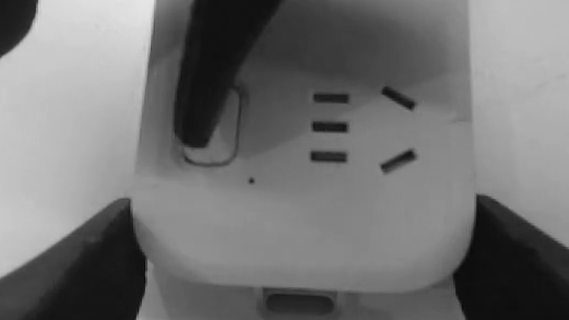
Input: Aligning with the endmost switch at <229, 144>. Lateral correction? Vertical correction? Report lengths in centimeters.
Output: Move the gripper 1.5 centimetres to the left and 3.0 centimetres up.
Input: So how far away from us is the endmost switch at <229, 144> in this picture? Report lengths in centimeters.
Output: About 10.2 centimetres.
